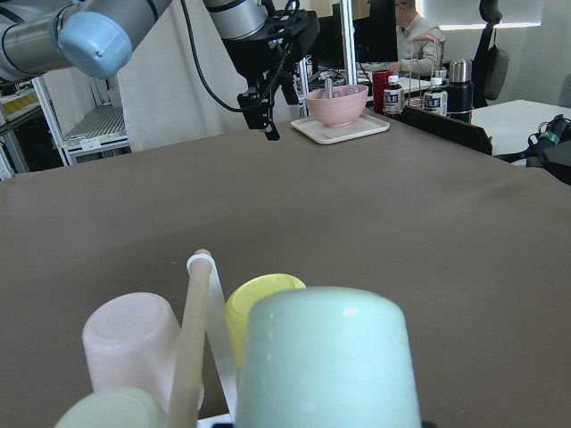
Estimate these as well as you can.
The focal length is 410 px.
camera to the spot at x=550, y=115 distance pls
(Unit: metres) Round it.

1.35 m.

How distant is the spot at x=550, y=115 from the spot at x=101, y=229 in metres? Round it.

1.39 m.

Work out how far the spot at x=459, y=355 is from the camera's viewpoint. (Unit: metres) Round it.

0.41 m.

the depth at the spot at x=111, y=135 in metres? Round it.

1.90 m.

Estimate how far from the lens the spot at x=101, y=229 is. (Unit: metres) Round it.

0.82 m.

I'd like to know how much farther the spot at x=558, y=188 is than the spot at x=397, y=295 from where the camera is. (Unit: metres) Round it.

0.18 m.

